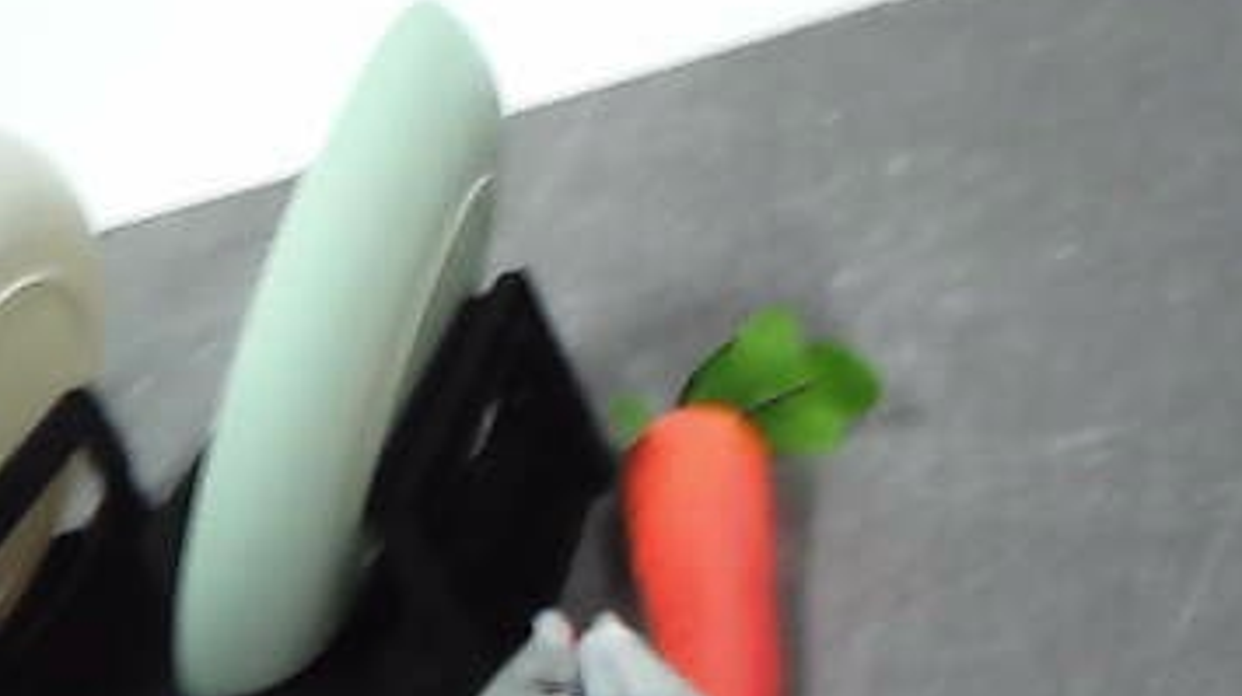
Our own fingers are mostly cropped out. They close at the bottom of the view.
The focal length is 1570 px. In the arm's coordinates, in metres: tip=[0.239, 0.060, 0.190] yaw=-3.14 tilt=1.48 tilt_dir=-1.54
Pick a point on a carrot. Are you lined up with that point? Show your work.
Carrot: at (708, 550)
Going straight down, the gripper lands: below the picture
Offset right in the picture: about -0.013 m
Offset up in the picture: about 0.228 m
Picture right, in the arm's axes = (cos(yaw), sin(yaw)) = (cos(-3.14), sin(-3.14)) = (-1.000, -0.002)
Picture up, in the arm's axes = (-sin(yaw), cos(yaw)) = (0.002, -1.000)
Move = offset right * picture right + offset up * picture up = -0.013 * (-1.000, -0.002) + 0.228 * (0.002, -1.000) = (0.013, -0.228) m
Target = tip + move = (0.239, 0.060) + (0.013, -0.228) = (0.252, -0.168) m
Distance to move = sqrt(0.013^2 + (-0.228)^2) = 0.228 m
Lined up (within 0.02 m)? 0.228 >= 0.02, so no
